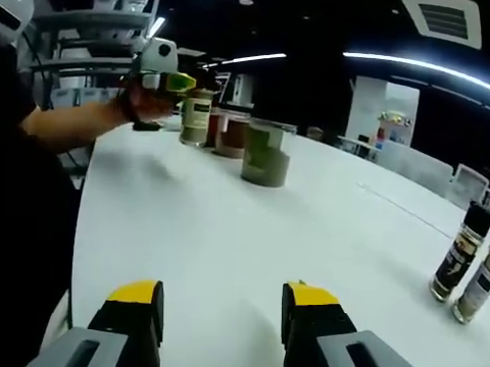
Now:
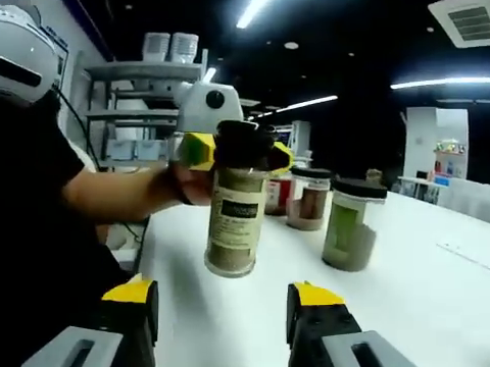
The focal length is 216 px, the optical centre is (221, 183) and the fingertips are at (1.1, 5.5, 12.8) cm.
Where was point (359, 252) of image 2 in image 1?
[274, 170]
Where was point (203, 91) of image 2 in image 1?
[157, 43]
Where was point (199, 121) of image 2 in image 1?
[153, 64]
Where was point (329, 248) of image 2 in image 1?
[246, 165]
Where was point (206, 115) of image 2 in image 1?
[158, 60]
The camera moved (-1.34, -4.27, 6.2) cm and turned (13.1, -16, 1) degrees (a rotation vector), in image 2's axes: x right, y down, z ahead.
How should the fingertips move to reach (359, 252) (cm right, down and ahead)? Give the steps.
Match in image 1: (274, 170)
Lens distortion: too large to triangulate
Estimated depth ≈ 24.0 cm
Right of the camera ≈ 18.8 cm
Down from the camera ≈ 9.4 cm
Offset = (right, down, depth) - fingertips = (18.8, 9.4, 24.0) - (1.1, 5.5, 12.8) = (17.7, 3.9, 11.2) cm
Would the fingertips close on that exact spot? no
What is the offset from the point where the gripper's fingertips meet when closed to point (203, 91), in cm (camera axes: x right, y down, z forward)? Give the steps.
Match in image 1: (157, 43)
Lens distortion: too large to triangulate
Estimated depth ≈ 23.8 cm
Right of the camera ≈ -2.1 cm
Down from the camera ≈ -10.9 cm
Offset = (right, down, depth) - fingertips = (-2.1, -10.9, 23.8) - (1.1, 5.5, 12.8) = (-3.2, -16.4, 11.0) cm
Would the fingertips close on that exact spot? no
